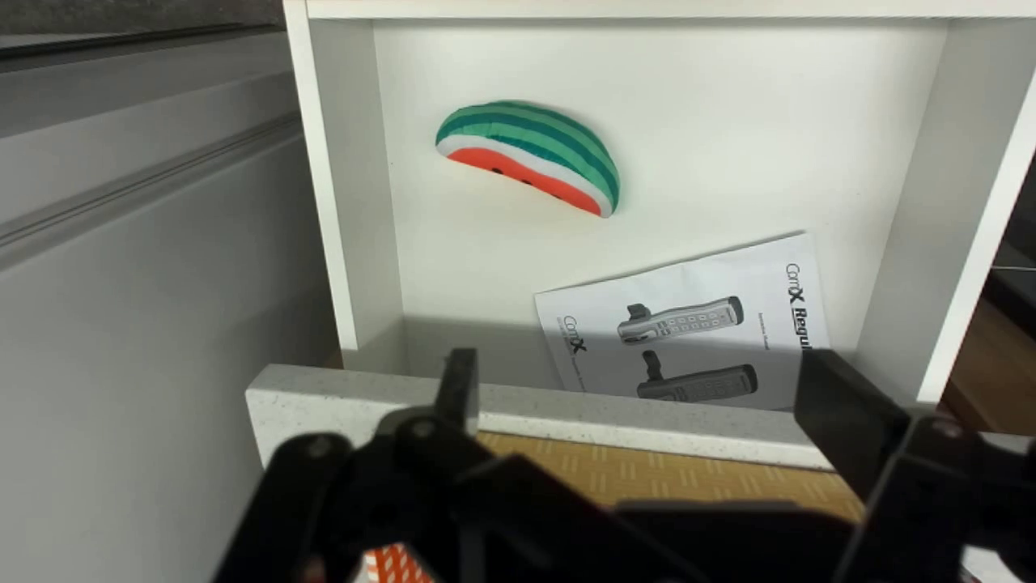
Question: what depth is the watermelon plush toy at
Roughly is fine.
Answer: 0.40 meters

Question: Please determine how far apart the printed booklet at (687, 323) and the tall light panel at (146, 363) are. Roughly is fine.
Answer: 0.39 meters

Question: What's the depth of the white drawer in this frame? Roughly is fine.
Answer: 0.40 meters

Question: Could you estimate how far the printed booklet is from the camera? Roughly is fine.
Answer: 0.47 meters

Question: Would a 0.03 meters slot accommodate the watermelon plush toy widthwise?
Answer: no

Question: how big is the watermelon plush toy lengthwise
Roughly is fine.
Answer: 0.13 meters

